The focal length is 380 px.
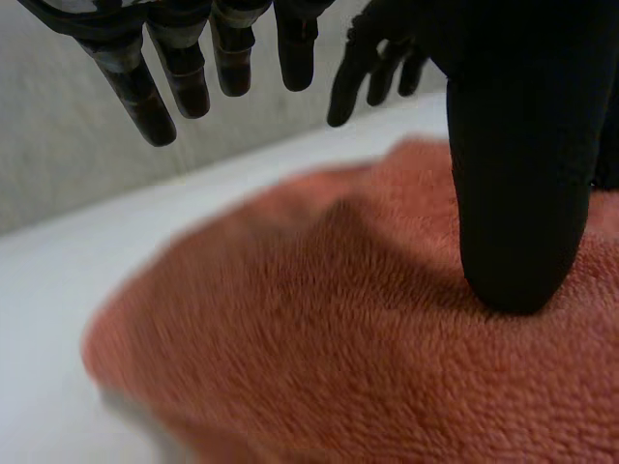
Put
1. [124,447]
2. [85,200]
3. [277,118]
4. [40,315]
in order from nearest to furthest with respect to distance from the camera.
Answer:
[124,447] → [40,315] → [85,200] → [277,118]

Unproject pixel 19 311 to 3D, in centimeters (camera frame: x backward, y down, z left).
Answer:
(-34.0, 6.9, 26.3)

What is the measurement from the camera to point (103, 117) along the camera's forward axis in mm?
588

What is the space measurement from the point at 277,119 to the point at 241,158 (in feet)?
0.351

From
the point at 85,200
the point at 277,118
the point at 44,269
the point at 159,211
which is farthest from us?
the point at 277,118

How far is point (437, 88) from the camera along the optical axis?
35.09 inches

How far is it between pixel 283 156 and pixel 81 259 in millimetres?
341

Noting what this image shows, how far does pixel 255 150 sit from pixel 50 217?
13.97 inches

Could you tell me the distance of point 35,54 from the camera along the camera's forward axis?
529 mm

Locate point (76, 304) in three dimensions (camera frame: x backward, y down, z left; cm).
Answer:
(-33.9, 6.3, 21.0)

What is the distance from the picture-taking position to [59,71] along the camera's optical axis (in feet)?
1.793

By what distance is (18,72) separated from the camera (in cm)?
52.6

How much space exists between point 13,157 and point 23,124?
0.051 m

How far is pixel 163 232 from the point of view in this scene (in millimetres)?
444

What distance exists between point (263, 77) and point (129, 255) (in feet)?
1.428

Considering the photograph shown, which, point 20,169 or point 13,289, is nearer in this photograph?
point 13,289

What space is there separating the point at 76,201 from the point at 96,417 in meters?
0.466

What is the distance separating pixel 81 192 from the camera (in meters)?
0.601

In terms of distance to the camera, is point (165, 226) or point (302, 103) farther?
point (302, 103)

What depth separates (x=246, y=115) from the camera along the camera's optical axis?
0.695 meters

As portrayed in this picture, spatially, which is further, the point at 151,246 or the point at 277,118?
the point at 277,118

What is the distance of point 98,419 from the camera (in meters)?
0.236

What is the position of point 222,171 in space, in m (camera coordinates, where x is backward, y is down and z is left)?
(-0.628, -0.105, 0.145)
